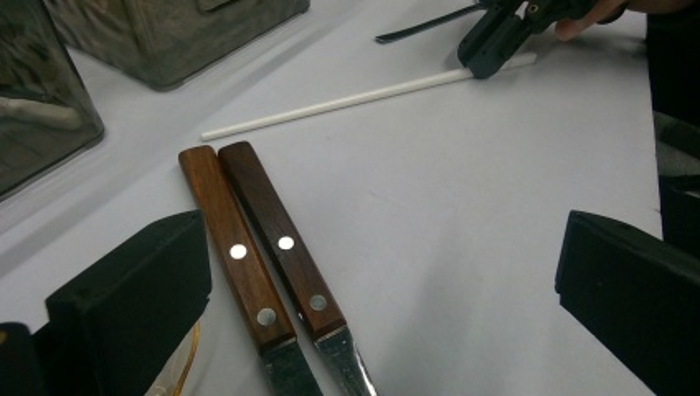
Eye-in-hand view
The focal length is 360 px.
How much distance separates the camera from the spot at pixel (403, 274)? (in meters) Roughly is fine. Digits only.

0.15

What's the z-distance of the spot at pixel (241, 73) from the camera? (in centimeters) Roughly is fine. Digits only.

22

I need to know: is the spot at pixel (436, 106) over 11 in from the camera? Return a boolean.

False

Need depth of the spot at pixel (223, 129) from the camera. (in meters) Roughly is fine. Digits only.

0.19

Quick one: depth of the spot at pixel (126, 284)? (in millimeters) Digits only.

60

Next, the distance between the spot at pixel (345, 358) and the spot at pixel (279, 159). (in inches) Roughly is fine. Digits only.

4

